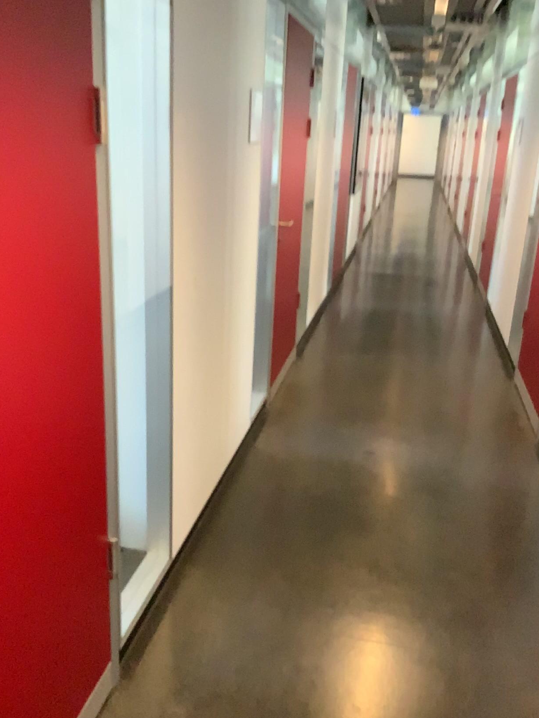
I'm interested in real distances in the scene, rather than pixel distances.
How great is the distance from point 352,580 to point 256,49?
2.03 m

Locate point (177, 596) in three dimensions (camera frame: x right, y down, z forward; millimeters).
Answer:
(-320, 826, 2452)

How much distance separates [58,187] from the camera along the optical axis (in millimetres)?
1413

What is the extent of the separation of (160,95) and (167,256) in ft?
1.44

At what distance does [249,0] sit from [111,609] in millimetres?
2163

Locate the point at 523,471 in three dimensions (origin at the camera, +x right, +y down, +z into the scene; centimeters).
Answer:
(127, 56, 355)

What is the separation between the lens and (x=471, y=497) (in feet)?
10.7

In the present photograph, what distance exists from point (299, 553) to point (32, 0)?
2.11 meters

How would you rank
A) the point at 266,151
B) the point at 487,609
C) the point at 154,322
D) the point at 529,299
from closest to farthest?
the point at 154,322 → the point at 487,609 → the point at 266,151 → the point at 529,299

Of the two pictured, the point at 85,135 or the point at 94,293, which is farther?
the point at 94,293

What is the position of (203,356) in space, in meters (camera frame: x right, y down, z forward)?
(-0.25, -0.01, 2.64)

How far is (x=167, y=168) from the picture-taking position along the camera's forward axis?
1.97 m

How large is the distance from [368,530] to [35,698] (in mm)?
1657

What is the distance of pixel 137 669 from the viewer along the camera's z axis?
2.12 m

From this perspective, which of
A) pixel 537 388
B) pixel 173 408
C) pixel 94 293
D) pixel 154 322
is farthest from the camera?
pixel 537 388

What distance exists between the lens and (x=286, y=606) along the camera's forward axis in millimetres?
2425

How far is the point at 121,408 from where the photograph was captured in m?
1.83

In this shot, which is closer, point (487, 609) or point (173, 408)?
point (173, 408)

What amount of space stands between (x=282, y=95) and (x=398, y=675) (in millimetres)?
2808

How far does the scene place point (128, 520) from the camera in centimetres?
194

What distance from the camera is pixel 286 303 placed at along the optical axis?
14.1 feet

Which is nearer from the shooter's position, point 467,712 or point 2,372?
point 2,372

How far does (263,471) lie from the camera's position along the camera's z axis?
337cm
